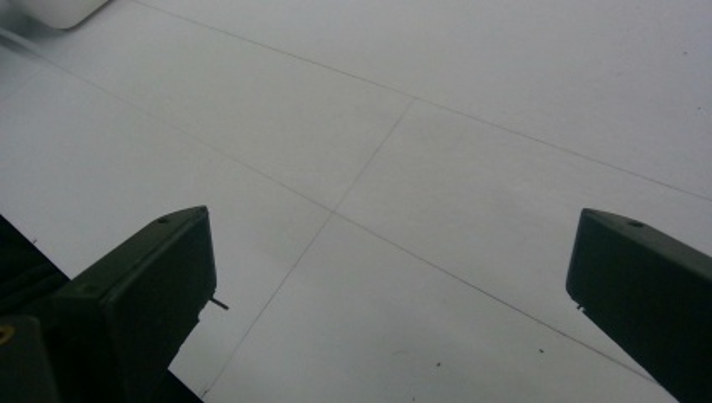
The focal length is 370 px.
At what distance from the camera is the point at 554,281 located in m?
0.17

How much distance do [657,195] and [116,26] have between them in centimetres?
42.3

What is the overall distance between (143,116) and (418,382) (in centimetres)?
25.3

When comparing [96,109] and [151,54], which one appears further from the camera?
[151,54]

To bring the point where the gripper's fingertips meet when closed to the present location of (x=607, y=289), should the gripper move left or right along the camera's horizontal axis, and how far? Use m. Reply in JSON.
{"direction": "right", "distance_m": 0.048}

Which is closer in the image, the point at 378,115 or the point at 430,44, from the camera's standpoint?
the point at 378,115

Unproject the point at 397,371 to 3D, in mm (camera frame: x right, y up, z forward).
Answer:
(18, -75, 160)

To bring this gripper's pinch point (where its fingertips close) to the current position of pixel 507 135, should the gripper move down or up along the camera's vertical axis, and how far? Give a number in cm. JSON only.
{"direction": "up", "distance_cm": 4.4}

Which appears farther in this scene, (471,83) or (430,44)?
(430,44)

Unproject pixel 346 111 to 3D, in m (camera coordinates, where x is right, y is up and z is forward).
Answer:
(-0.006, 0.058, 0.236)

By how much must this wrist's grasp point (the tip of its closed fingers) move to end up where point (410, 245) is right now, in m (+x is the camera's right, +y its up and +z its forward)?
(0.019, -0.016, 0.074)

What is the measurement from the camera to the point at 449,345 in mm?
162

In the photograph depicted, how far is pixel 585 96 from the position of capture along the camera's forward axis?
0.21 meters

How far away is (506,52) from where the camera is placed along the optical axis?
9.39 inches

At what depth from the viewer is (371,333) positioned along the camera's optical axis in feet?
0.56

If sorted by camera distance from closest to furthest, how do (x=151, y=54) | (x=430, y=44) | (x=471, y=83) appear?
(x=471, y=83) → (x=430, y=44) → (x=151, y=54)

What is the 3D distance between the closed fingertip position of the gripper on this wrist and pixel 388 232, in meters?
0.08

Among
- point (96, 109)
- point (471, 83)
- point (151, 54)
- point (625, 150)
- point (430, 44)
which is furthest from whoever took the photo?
point (151, 54)

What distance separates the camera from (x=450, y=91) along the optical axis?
23.0 centimetres

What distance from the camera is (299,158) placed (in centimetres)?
22.4

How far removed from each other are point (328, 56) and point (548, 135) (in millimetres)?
157

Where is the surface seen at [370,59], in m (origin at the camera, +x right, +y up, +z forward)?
(0.010, 0.099, 0.255)

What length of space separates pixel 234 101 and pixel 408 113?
123 millimetres

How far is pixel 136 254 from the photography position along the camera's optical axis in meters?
0.07

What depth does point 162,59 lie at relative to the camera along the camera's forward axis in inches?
11.53

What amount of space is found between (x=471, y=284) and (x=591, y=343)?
0.176 ft

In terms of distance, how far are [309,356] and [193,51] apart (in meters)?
0.25
